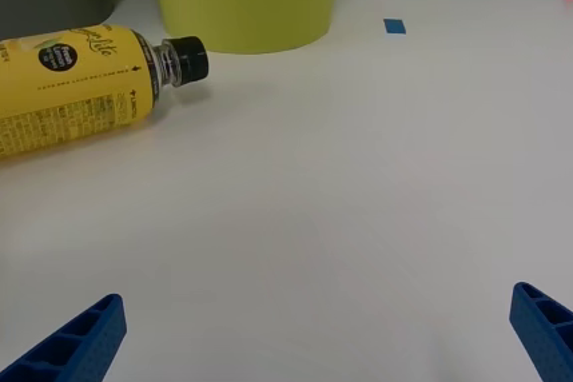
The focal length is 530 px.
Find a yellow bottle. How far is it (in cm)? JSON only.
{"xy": [72, 84], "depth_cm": 29.1}
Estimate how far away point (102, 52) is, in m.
0.301
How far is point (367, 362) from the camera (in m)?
0.207
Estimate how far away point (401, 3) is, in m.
0.569
